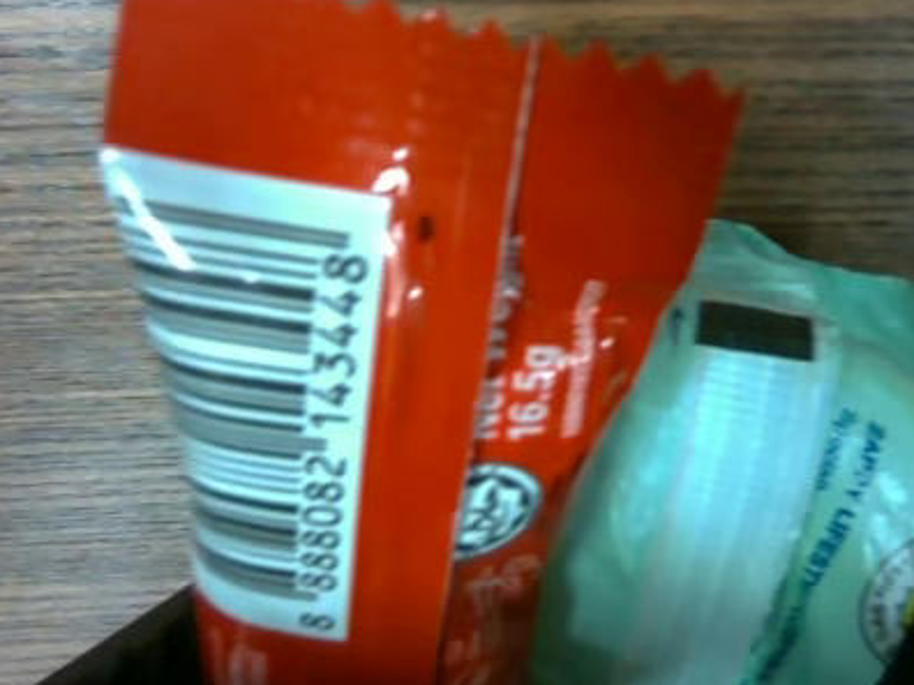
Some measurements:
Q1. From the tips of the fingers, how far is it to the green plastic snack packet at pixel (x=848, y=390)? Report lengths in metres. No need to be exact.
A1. 0.05 m

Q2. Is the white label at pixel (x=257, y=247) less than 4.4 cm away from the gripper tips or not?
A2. Nope

